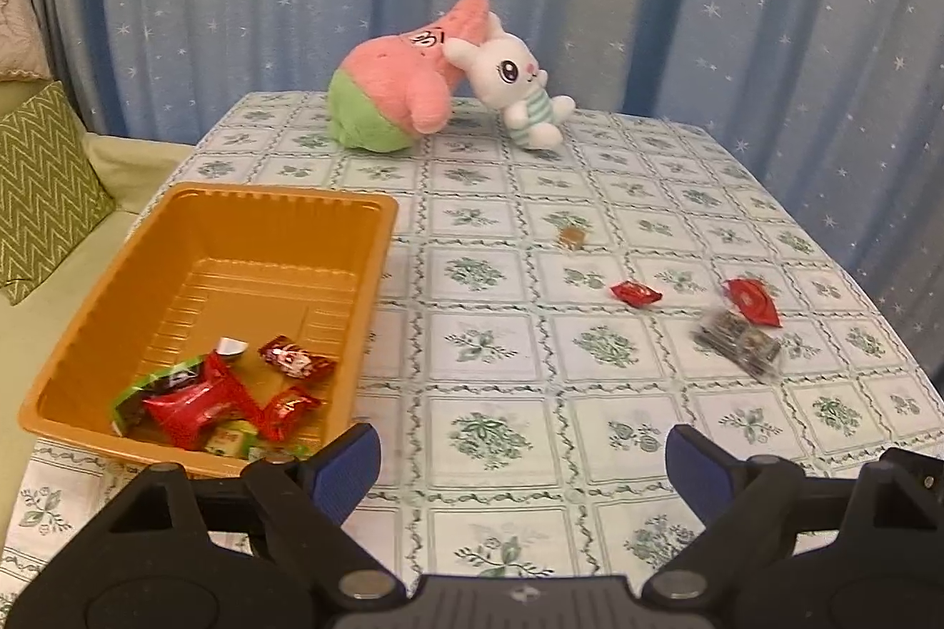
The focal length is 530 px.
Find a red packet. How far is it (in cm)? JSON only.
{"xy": [752, 300], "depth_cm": 49.1}
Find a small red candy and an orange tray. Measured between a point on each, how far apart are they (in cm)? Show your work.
Small red candy: pixel (635, 294), depth: about 47.2 cm
Orange tray: pixel (203, 223), depth: about 41.4 cm
Gap in the image plane: about 39.2 cm
Depth gap = 47.2 - 41.4 = 5.8 cm
Straight-line distance = sqrt(gap in the image plane^2 + depth gap^2) = sqrt(39.2^2 + 5.8^2) = 39.6 cm
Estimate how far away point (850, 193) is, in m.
0.942
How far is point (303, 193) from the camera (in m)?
0.422
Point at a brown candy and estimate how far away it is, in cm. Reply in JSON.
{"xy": [573, 236], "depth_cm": 53.0}
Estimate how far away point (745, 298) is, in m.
0.498
